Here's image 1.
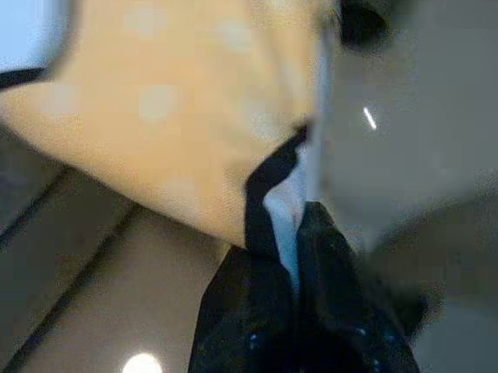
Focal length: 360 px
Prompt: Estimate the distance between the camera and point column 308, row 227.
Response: Depth: 75 millimetres.

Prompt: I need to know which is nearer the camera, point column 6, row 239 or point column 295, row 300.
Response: It looks like point column 295, row 300 is nearer.

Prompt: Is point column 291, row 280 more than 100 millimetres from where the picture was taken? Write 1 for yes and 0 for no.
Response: 0

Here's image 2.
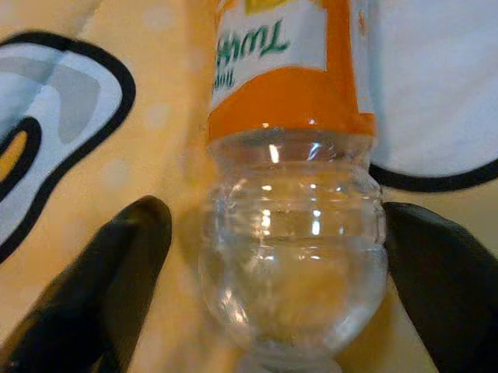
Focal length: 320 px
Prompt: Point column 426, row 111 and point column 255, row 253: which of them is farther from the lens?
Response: It would be point column 426, row 111.

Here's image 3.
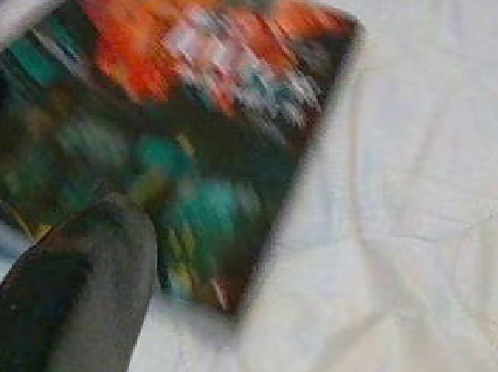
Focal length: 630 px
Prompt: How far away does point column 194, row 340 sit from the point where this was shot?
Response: I'd say 235 millimetres.

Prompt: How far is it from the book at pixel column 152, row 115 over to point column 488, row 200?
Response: approx 157 millimetres

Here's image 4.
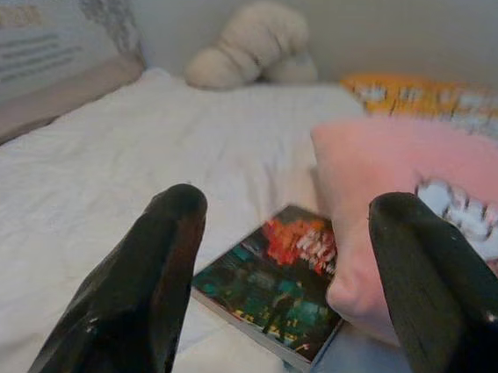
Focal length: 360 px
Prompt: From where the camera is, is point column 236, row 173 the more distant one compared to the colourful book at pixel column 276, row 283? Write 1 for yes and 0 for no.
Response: 1

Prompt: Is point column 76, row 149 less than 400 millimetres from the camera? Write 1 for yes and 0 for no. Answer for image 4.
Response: 0

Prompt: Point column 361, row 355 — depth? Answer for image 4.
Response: 319 millimetres or so.

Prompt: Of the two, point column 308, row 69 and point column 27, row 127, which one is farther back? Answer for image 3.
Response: Point column 308, row 69 is more distant.

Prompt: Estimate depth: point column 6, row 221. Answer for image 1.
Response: Looks like 386 millimetres.

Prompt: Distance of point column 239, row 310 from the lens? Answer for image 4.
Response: The depth is 346 millimetres.

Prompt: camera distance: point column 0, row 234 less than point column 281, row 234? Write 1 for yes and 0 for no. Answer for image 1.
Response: 0

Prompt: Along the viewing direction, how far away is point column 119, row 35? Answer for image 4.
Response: Around 1221 millimetres.

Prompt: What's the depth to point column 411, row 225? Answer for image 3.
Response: 271 millimetres from the camera.

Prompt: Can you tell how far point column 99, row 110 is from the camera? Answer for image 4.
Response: Its depth is about 919 millimetres.

